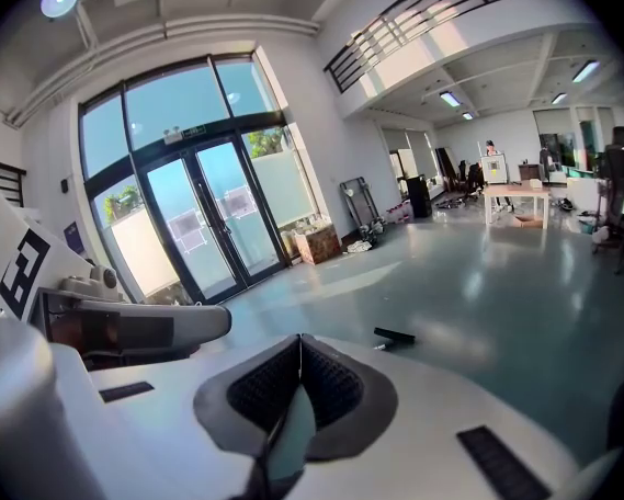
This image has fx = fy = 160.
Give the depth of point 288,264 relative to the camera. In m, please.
2.871 metres
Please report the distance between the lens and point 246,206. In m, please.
2.443 metres
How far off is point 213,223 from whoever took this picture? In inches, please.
86.1 inches
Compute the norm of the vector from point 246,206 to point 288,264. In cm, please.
121.3 centimetres
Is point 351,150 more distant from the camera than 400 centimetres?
No
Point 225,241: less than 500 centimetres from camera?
Yes
